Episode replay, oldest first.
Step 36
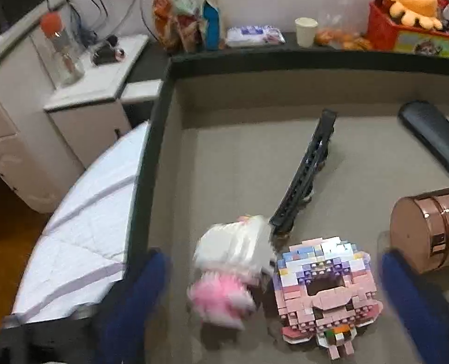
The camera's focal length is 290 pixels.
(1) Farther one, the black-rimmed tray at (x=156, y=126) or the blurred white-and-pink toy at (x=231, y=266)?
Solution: The black-rimmed tray is deeper.
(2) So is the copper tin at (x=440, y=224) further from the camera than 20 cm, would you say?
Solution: no
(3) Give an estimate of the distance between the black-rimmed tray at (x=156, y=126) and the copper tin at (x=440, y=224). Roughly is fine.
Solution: Roughly 17 cm.
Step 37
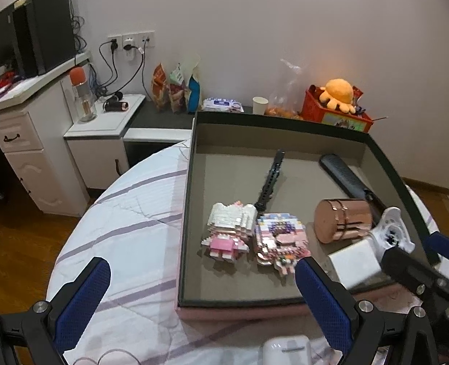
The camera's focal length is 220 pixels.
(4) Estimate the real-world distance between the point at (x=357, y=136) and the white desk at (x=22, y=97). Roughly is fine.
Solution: That's roughly 96 cm.
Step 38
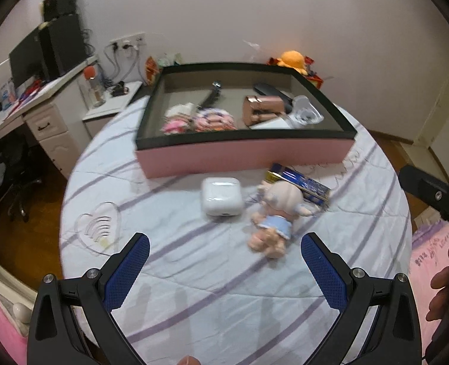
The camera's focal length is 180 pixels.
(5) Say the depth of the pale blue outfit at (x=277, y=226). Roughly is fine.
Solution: Somewhere near 15 cm.
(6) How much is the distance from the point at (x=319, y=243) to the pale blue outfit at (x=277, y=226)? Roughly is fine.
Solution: Best guess: 7 cm.
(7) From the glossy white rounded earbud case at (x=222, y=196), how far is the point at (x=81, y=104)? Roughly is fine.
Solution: I get 110 cm.
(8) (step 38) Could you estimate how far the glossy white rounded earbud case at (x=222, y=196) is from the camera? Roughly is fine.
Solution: Looks like 17 cm.
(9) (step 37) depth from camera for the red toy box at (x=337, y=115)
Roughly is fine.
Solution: About 90 cm.
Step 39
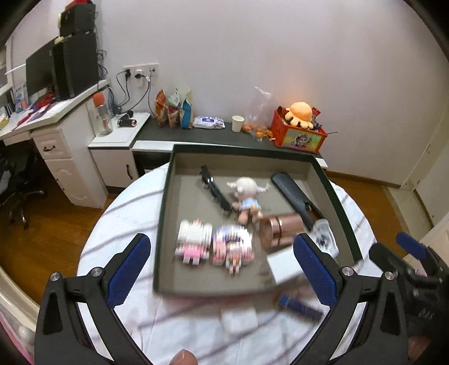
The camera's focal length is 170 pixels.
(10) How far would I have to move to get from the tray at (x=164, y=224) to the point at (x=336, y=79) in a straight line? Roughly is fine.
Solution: ~131 cm
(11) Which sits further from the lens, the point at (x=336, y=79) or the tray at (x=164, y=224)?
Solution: The point at (x=336, y=79) lies farther out.
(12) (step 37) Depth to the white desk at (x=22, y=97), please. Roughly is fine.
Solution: Its depth is about 50 cm.
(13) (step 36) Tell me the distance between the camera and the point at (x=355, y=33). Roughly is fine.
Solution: Approximately 86 cm.
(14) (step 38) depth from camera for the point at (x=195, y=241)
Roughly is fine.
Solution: 16 cm or so.
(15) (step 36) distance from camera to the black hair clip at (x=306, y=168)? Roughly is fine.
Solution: The black hair clip at (x=306, y=168) sits about 17 cm away.
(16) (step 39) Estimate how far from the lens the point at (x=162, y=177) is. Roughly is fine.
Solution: It's roughly 31 cm from the lens.
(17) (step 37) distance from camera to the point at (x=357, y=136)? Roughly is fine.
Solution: Estimated at 31 cm.
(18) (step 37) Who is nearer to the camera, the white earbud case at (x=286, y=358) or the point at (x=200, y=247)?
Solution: That would be the white earbud case at (x=286, y=358).
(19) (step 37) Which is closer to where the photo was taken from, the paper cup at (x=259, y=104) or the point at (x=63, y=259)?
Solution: The point at (x=63, y=259) is in front.
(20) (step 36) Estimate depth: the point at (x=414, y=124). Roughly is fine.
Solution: Maybe 19 cm.
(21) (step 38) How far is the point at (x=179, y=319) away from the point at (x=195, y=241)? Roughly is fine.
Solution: ~8 cm
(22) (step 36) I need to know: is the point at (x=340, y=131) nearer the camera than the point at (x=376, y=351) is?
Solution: no
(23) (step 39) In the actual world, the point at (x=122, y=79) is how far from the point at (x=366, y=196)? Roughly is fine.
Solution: Around 250 cm, point to point.
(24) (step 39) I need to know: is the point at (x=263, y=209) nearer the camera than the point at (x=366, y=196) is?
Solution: yes
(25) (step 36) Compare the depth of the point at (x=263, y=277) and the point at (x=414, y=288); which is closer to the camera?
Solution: It's the point at (x=414, y=288).
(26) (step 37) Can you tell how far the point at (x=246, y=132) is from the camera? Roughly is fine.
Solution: 30 cm.
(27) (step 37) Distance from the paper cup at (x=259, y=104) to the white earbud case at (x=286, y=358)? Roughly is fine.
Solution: roughly 102 cm
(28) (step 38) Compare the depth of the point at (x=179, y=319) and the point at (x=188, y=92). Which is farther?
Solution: That would be the point at (x=188, y=92).
